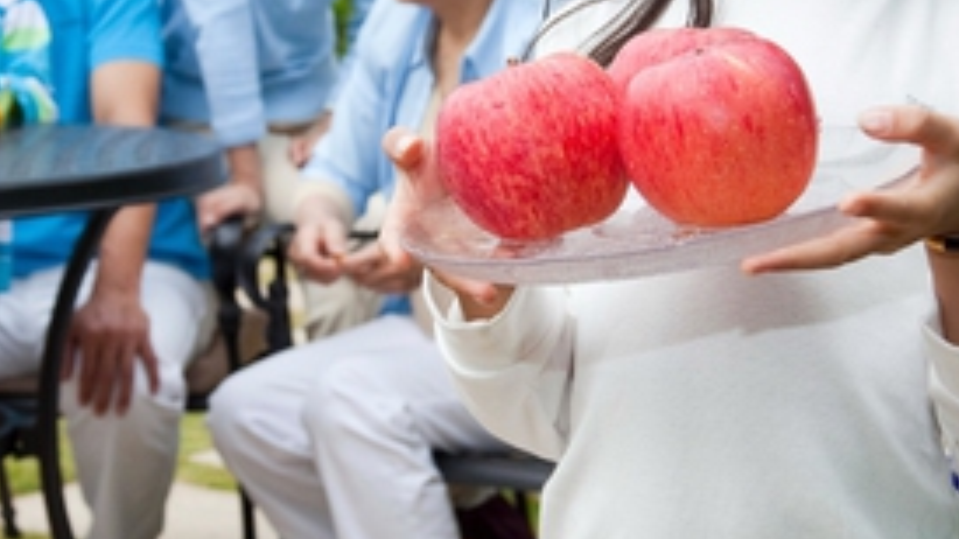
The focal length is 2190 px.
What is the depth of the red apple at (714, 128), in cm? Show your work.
Endpoints: (619, 128), (820, 128)
Physical size ~ 11.5 cm
Size in the image = 820 - 619 = 201 px
Distance = focal length * physical size / size in the image = 2190 * 11.5 / 201 = 125.3 cm
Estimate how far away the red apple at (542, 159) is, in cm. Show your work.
Endpoints: (432, 146), (621, 146)
Physical size ~ 11.4 cm
Size in the image = 621 - 432 = 189 px
Distance = focal length * physical size / size in the image = 2190 * 11.4 / 189 = 132.1 cm
